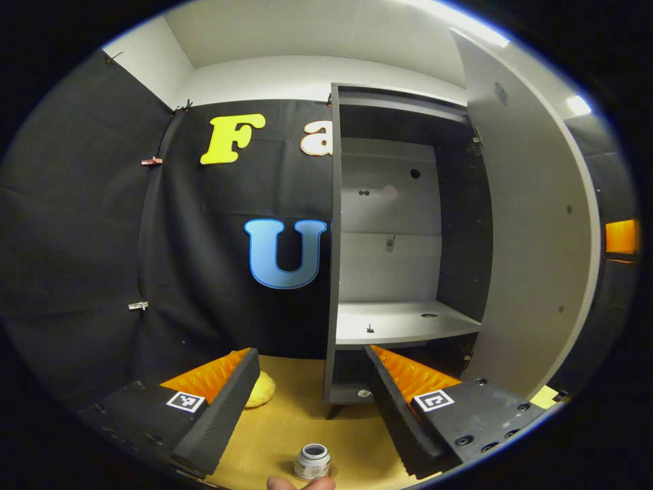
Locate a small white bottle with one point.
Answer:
(312, 460)

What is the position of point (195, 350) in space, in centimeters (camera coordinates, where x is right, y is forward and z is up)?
(-58.9, 75.6, -54.9)

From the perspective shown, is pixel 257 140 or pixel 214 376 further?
pixel 257 140

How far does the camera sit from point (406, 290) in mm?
670

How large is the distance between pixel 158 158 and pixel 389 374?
1.18 metres

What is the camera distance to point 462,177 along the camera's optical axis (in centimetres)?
51.9

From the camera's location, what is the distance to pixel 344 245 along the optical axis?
0.66m

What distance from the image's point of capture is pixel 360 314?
1.781 feet

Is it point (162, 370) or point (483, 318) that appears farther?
point (162, 370)

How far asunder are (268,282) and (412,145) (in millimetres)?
799

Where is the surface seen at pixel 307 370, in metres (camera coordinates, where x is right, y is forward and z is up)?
(-0.064, 0.701, -0.538)

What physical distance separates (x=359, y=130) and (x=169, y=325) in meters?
1.15

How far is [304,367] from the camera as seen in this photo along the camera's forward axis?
72.1cm

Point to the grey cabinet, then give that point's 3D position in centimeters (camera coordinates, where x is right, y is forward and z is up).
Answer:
[338,272], at (2.2, 38.4, -5.5)

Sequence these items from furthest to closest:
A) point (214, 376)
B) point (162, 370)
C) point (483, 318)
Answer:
point (162, 370), point (483, 318), point (214, 376)

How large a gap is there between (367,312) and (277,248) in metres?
0.44

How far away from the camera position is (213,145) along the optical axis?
0.80 metres

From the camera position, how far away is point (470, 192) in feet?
1.58

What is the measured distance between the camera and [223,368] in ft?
0.34
